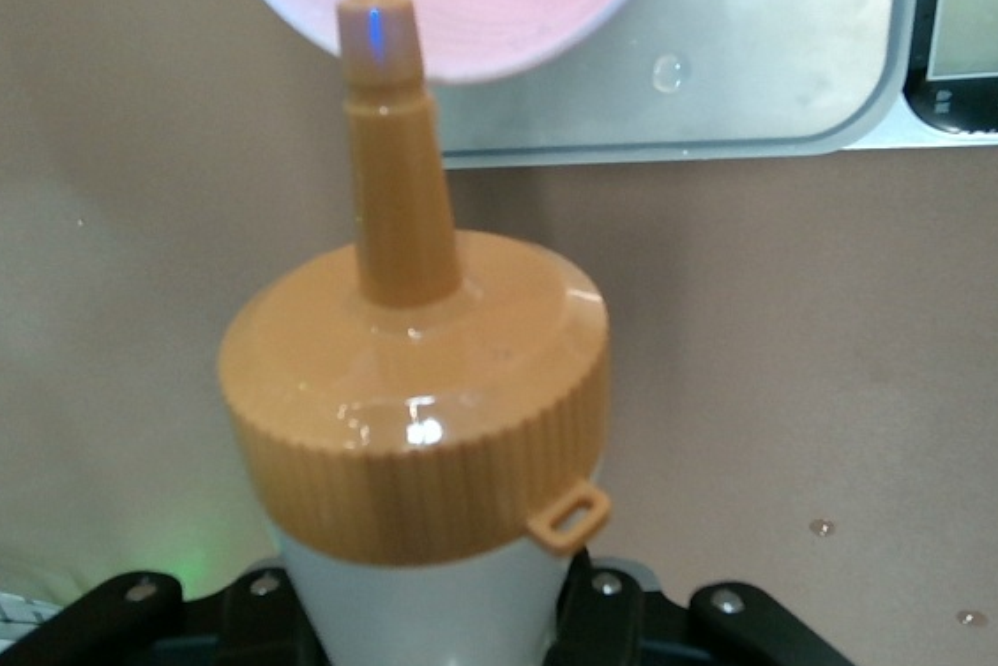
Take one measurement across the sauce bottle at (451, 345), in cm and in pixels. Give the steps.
Real span ≈ 4.4 cm
Edges: (221, 348), (608, 344)
Span in the image = √((608 - 221)² + (348 - 344)²) = 387 px
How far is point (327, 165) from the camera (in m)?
0.256
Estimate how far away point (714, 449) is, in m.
0.268
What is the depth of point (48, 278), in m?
0.327
